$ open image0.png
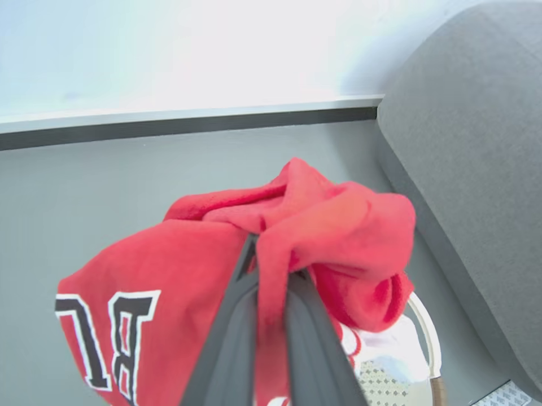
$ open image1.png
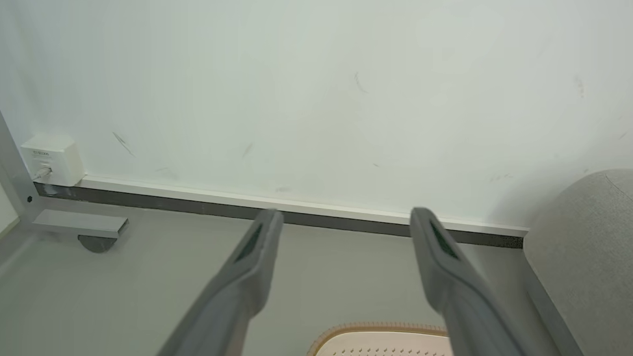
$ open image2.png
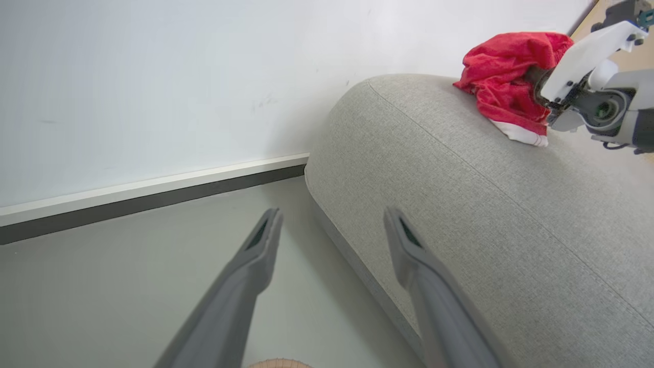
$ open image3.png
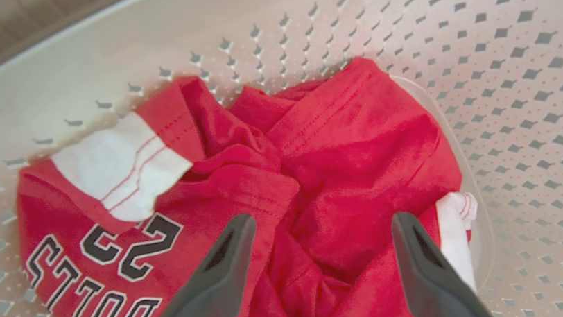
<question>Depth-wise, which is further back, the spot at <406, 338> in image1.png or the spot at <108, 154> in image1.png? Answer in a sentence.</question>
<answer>In terms of distance to the camera, between the spot at <406, 338> in image1.png and the spot at <108, 154> in image1.png the larger belongs to the spot at <108, 154> in image1.png.</answer>
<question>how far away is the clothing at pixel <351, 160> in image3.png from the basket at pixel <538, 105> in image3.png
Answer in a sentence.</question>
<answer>Taking depth into account, the basket at pixel <538, 105> in image3.png and the clothing at pixel <351, 160> in image3.png are 10.0 cm apart.</answer>
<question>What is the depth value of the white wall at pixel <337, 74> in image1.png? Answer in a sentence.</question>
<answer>The distance between the camera and the white wall at pixel <337, 74> in image1.png comes out to 60.4 cm.</answer>
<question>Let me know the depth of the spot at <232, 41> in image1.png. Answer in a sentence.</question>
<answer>The spot at <232, 41> in image1.png sits 58.4 cm from the camera.</answer>
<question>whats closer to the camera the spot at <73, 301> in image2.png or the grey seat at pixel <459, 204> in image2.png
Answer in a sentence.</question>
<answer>Of the spot at <73, 301> in image2.png and the grey seat at pixel <459, 204> in image2.png, the lower depth value goes to the grey seat at pixel <459, 204> in image2.png.</answer>
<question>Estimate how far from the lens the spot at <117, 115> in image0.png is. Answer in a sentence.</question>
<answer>In camera coordinates, the spot at <117, 115> in image0.png has a depth of 50.8 cm.</answer>
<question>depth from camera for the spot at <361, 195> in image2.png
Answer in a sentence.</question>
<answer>The spot at <361, 195> in image2.png has a depth from the camera of 38.1 cm.</answer>
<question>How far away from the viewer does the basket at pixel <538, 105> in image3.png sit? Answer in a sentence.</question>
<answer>The image puts the basket at pixel <538, 105> in image3.png at a depth of 16.2 cm.</answer>
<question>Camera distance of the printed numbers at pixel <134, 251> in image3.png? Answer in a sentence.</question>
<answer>The scene depth at the printed numbers at pixel <134, 251> in image3.png is 16.0 cm.</answer>
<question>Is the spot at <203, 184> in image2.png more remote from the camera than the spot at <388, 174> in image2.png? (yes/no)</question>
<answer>yes</answer>
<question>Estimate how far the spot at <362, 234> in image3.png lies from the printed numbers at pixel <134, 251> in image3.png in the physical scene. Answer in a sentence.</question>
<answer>Taking depth into account, the printed numbers at pixel <134, 251> in image3.png and the spot at <362, 234> in image3.png are 11.6 cm apart.</answer>
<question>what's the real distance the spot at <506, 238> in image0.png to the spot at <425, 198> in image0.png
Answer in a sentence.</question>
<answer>The 3D distance between the spot at <506, 238> in image0.png and the spot at <425, 198> in image0.png comes to 13.5 cm.</answer>
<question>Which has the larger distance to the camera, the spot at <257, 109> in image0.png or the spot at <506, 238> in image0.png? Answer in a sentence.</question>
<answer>As for the spot at <257, 109> in image0.png and the spot at <506, 238> in image0.png, the farther away is the spot at <257, 109> in image0.png.</answer>
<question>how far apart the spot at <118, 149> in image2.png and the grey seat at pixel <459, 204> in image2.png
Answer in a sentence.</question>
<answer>The estimated distance from the grey seat at pixel <459, 204> in image2.png to the spot at <118, 149> in image2.png is 48.7 cm.</answer>
